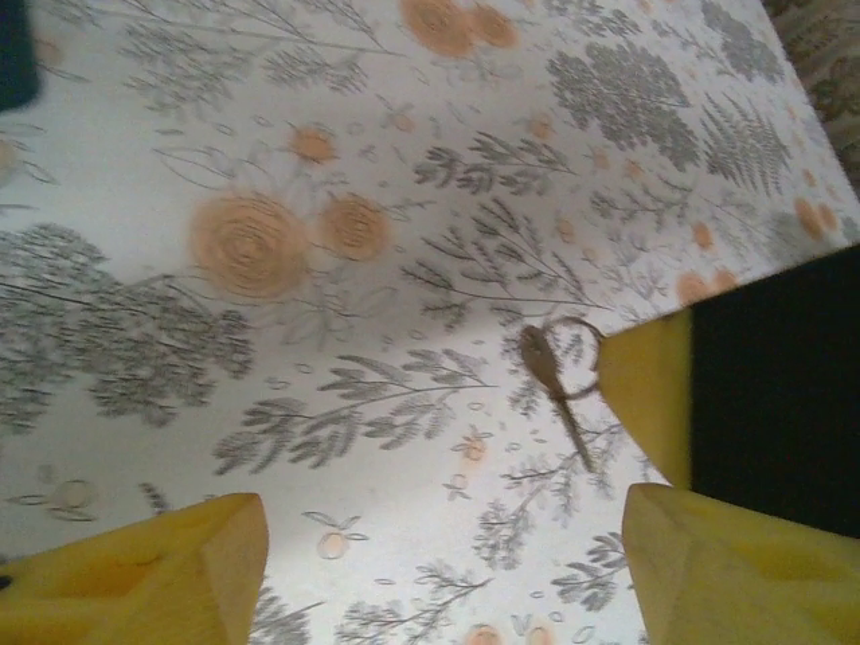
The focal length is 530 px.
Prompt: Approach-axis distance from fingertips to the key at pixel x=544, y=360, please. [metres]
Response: 0.137

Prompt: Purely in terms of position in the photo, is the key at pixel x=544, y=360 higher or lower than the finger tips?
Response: higher

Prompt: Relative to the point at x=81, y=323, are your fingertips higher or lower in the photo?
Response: lower

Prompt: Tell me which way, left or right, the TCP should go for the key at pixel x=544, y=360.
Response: right

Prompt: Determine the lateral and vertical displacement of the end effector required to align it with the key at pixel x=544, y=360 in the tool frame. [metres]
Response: 0.048 right, 0.047 down

